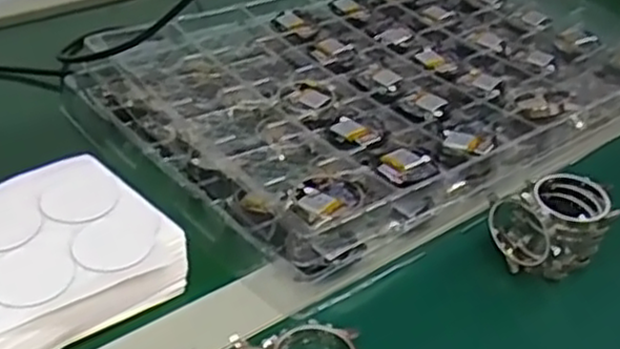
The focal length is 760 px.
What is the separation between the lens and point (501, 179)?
1.763ft

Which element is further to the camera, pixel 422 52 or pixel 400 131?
pixel 422 52

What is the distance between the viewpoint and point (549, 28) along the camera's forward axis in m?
0.69

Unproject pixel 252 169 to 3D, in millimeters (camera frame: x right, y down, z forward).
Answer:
(-39, -3, 525)

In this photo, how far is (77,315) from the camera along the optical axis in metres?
0.41

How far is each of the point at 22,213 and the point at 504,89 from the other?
38.7 cm

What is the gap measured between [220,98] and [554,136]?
10.12 inches

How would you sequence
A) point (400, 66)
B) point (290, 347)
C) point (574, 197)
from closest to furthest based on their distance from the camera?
point (290, 347) → point (574, 197) → point (400, 66)

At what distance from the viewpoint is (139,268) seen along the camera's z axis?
0.42 metres

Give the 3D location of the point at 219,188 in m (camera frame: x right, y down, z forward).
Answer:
(-0.058, 0.009, 0.487)

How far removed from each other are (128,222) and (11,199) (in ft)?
0.24

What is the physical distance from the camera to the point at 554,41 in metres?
0.69

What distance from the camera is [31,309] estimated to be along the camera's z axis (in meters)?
0.39

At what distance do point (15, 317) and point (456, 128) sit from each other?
1.081ft

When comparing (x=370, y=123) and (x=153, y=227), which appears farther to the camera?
(x=370, y=123)

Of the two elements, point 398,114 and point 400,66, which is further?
point 400,66

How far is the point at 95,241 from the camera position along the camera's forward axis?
42.5 centimetres

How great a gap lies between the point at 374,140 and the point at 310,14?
0.691ft

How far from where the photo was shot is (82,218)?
43.7 cm

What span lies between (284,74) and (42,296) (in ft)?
0.99

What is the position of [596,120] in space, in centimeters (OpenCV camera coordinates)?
(22.8, -4.3, 60.3)

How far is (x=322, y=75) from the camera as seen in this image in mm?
624

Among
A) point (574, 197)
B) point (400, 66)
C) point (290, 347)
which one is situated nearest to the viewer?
point (290, 347)
